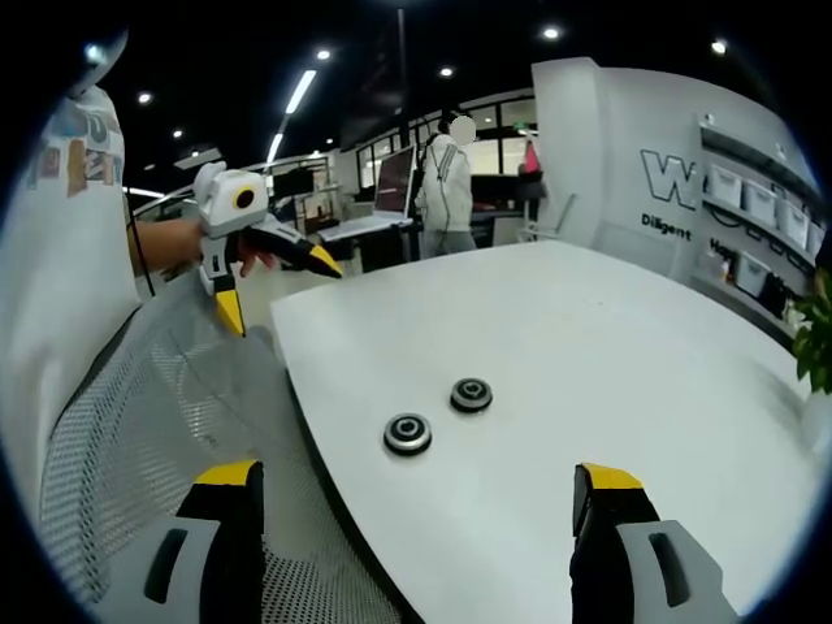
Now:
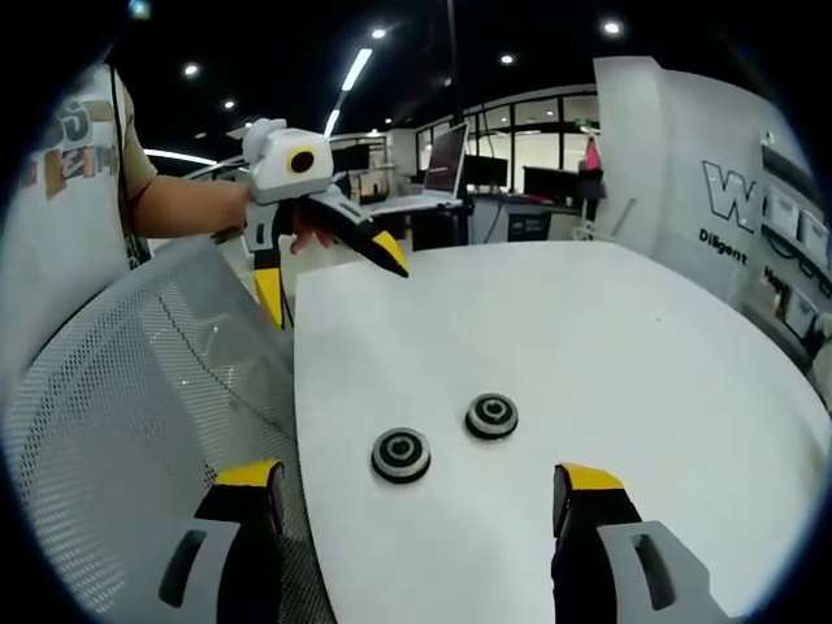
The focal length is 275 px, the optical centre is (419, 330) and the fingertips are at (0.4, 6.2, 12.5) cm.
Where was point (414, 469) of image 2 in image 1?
[420, 442]
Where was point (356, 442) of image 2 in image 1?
[367, 427]
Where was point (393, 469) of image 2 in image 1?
[403, 444]
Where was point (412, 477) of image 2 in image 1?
[420, 449]
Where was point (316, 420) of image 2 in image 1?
[326, 417]
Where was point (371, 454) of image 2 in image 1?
[383, 435]
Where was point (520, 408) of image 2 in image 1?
[493, 387]
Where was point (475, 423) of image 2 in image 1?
[458, 400]
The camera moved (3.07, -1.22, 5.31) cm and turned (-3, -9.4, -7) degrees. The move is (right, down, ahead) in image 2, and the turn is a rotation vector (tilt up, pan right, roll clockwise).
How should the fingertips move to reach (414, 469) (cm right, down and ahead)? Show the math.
Same point in image 1: (420, 442)
Lens distortion: too large to triangulate
Depth ≈ 17.3 cm
Right of the camera ≈ -0.3 cm
Down from the camera ≈ 9.6 cm
Offset = (right, down, depth) − fingertips = (-0.3, 9.6, 17.3) − (0.4, 6.2, 12.5) = (-0.7, 3.4, 4.8) cm
If I closed now, would that point be between the fingertips? no
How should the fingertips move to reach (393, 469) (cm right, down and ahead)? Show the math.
Same point in image 1: (403, 444)
Lens distortion: small
Without the rotation = (403, 444) rotated by (3, 9.4, 7) degrees = (435, 427)
Parallax in x = 435 − 393 = 42 px
Pixels from centre = 435 − 419 = 16 px
Depth = (focal length × move right − pixels from centre × move ahead) / parallax = (275 × 3.07 − 16 × 5.31) / 42 = (844.25 − 84.96) / 42 = 759.29 / 42 = 18.1 cm
Right of the camera ≈ -1.9 cm
Down from the camera ≈ 10.1 cm
Offset = (right, down, depth) − fingertips = (-1.9, 10.1, 18.1) − (0.4, 6.2, 12.5) = (-2.3, 3.9, 5.6) cm
If I closed now, would that point be between the fingertips? no
